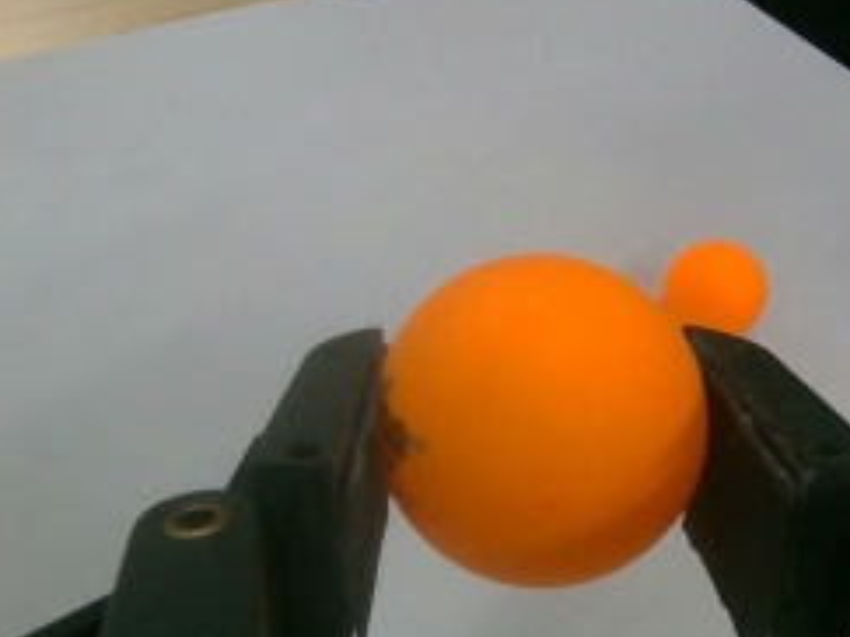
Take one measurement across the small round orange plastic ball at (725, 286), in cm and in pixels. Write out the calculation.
Real size ≈ 3.7 cm
Edges: (670, 274), (766, 295)
Size in pixels = √((766 − 670)² + (295 − 274)²) = 98 px
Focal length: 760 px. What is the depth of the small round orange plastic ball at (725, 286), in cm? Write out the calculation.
Distance from the camera = focal length × real size ÷ size in pixels = 760 × 3.7 ÷ 98 = 28.7 cm
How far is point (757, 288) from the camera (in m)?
0.289
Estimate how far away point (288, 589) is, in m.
0.071
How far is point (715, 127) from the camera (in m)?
0.417
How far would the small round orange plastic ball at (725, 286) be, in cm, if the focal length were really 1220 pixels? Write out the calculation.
Distance from the camera = focal length × real size ÷ size in pixels = 1220 × 3.7 ÷ 98 = 46.1 cm
